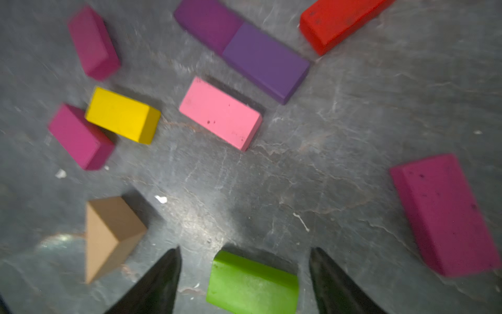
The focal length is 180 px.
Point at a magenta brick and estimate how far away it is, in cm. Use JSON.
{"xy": [79, 135], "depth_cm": 15.8}
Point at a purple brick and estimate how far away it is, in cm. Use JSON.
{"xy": [263, 60], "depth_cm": 12.8}
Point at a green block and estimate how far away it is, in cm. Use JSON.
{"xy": [250, 288], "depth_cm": 11.9}
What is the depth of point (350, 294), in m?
0.063
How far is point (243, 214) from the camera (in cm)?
13.7
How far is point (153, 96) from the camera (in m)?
0.162
